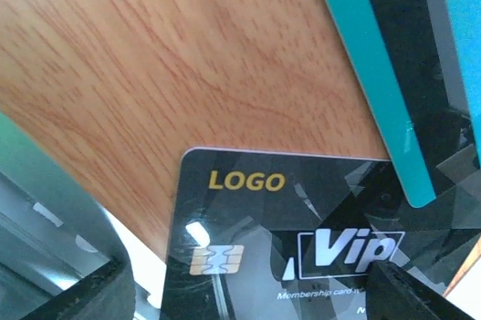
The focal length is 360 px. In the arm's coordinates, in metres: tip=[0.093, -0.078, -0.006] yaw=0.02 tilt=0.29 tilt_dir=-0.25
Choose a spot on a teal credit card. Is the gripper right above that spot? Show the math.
Teal credit card: at (437, 16)
Spot straight below the gripper: (249, 281)
Offset right in the image ~ 0.031 m
Offset up in the image ~ 0.066 m
Image right, in the arm's axes = (cos(yaw), sin(yaw)) = (cos(0.02), sin(0.02)) = (1.000, 0.020)
Image up, in the arm's axes = (-sin(yaw), cos(yaw)) = (-0.020, 1.000)
Move = offset right * image right + offset up * image up = 0.031 * (1.000, 0.020) + 0.066 * (-0.020, 1.000) = (0.030, 0.067) m
Goal = tip + move = (0.093, -0.078) + (0.030, 0.067) = (0.123, -0.011) m
Length of the move = sqrt(0.030**2 + 0.067**2) = 0.073 m
Lined up (within 0.02 m)? 0.073 >= 0.02, so no
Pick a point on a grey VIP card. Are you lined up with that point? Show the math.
Grey VIP card: at (279, 234)
Spot straight below the gripper: (249, 281)
Offset right in the image ~ 0.004 m
Offset up in the image ~ 0.022 m
Image right, in the arm's axes = (cos(yaw), sin(yaw)) = (cos(0.02), sin(0.02)) = (1.000, 0.020)
Image up, in the arm's axes = (-sin(yaw), cos(yaw)) = (-0.020, 1.000)
Move = offset right * image right + offset up * image up = 0.004 * (1.000, 0.020) + 0.022 * (-0.020, 1.000) = (0.004, 0.022) m
Goal = tip + move = (0.093, -0.078) + (0.004, 0.022) = (0.097, -0.056) m
Length of the move = sqrt(0.004**2 + 0.022**2) = 0.022 m
Lined up (within 0.02 m)? 0.022 >= 0.02, so no
